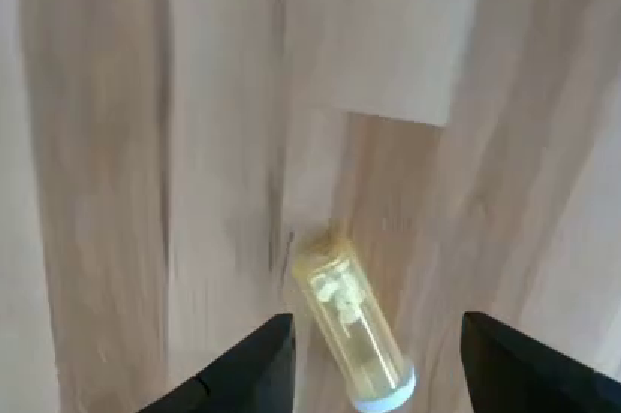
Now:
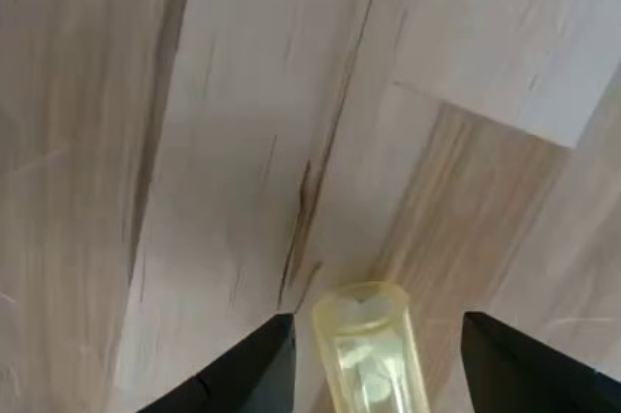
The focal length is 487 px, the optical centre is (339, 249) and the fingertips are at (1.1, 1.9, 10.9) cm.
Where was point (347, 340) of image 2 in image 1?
[319, 280]
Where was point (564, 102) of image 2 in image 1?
[429, 91]
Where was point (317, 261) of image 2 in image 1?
[290, 233]
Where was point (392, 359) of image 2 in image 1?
[353, 291]
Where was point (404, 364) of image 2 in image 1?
[363, 292]
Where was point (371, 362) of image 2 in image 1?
[340, 294]
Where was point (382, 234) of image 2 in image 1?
[329, 207]
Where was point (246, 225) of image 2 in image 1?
[237, 219]
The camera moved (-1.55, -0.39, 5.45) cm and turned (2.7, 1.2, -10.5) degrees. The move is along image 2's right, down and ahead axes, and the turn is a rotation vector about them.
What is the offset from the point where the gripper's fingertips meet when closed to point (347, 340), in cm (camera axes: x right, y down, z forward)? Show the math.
In image 1: (319, 280)
Lens distortion: small
With the camera's turn undone = (319, 280) rotated by (-2.7, -1.2, 10.5) degrees = (301, 298)
Disparity in x = 301 - 347 = -46 px
Pixels from centre = 301 - 339 = -38 px
Depth = (focal length * move right - pixels from centre * move ahead) / disparity = (487 * (-1.55) - (-38) * 5.45) / (-46) = (-754.85 - (-207.1)) / (-46) = -547.75 / (-46) = 11.9 cm
Right of the camera = (x - centre x) * depth / focal length = (347 - 339) * 11.9 / 487 = 0.2 cm
Down from the camera = (y - centre y) * depth / focal length = (340 - 249) * 11.9 / 487 = 2.2 cm
Offset = (right, down, depth) - fingertips = (0.2, 2.2, 11.9) - (1.1, 1.9, 10.9) = (-0.9, 0.3, 1.0) cm
Would the fingertips close on that exact spot? maybe
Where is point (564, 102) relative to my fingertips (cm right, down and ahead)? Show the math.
In image 1: (429, 91)
Lens distortion: small
With the camera's turn undone = (429, 91) rotated by (-2.7, -1.2, 10.5) degrees = (442, 134)
Disparity in x = 442 - 564 = -122 px
Pixels from centre = 442 - 339 = 103 px
Depth = (focal length * move right - pixels from centre * move ahead) / disparity = (487 * (-1.55) - 103 * 5.45) / (-122) = (-754.85 - 561.35) / (-122) = -1316.2 / (-122) = 10.8 cm
Right of the camera = (x - centre x) * depth / focal length = (564 - 339) * 10.8 / 487 = 5.0 cm
Down from the camera = (y - centre y) * depth / focal length = (102 - 249) * 10.8 / 487 = -3.3 cm
Offset = (right, down, depth) - fingertips = (5.0, -3.3, 10.8) - (1.1, 1.9, 10.9) = (3.9, -5.2, -0.1) cm
Would the fingertips close on that exact spot? no
